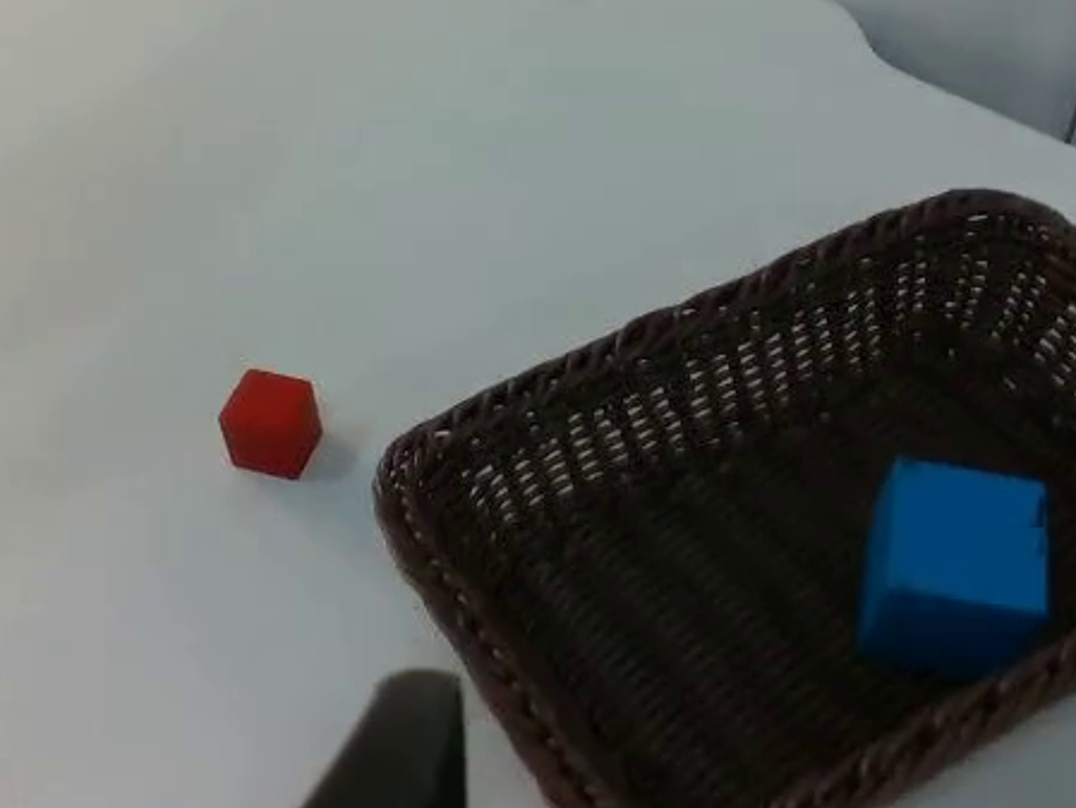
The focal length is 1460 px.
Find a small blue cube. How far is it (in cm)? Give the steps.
Location: (954, 586)
Edge pixels: (942, 675), (976, 470)
Size in the image = √((976 − 942)² + (675 − 470)²) = 208 px
Real size ≈ 7.1 cm
Depth = focal length × real size ÷ size in the image = 1460 × 7.1 ÷ 208 = 49.8 cm
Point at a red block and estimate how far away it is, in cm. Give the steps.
Location: (269, 420)
Edge pixels: (221, 410), (318, 434)
Size in the image = √((318 − 221)² + (434 − 410)²) = 100 px
Real size ≈ 3.9 cm
Depth = focal length × real size ÷ size in the image = 1460 × 3.9 ÷ 100 = 56.9 cm
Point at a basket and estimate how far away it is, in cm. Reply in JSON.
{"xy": [626, 528], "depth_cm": 54.7}
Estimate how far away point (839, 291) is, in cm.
56.6
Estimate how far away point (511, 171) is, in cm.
70.3
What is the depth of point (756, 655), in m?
0.510
